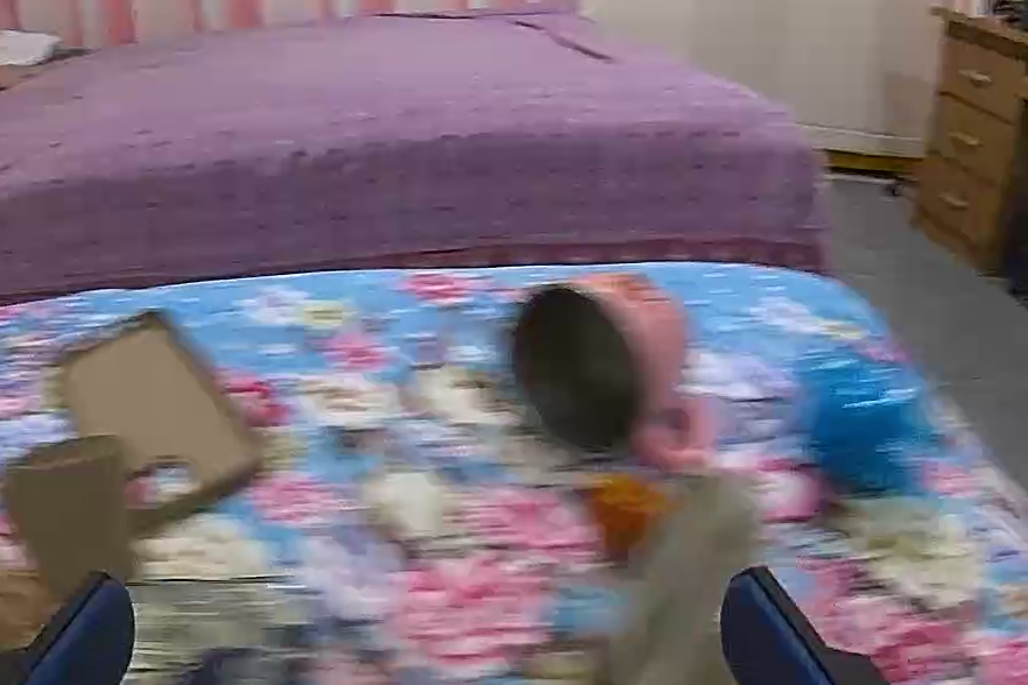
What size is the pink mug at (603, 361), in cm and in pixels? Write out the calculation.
Physical size ≈ 7.3 cm
Endpoints: (583, 278), (624, 448)
Size in the image = sqrt((624 - 583)^2 + (448 - 278)^2) = 175 px
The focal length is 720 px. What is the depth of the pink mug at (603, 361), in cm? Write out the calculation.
Distance = focal length * physical size / size in the image = 720 * 7.3 / 175 = 30.0 cm
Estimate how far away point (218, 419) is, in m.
0.334
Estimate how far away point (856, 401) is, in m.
0.255
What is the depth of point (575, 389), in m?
0.314
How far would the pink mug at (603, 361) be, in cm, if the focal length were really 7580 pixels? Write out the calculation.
Distance = focal length * physical size / size in the image = 7580 * 7.3 / 175 = 316.2 cm
